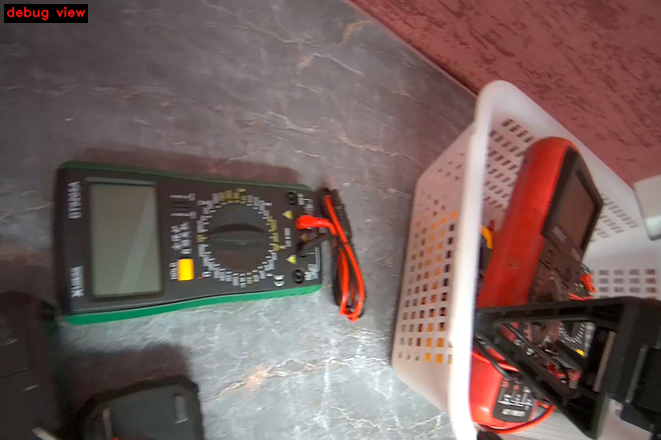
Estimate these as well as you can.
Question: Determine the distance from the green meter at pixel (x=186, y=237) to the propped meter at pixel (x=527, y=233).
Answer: 8.7 inches

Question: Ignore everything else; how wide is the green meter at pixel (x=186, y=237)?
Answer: 3.1 inches

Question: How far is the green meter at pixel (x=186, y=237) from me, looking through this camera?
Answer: 8.4 inches

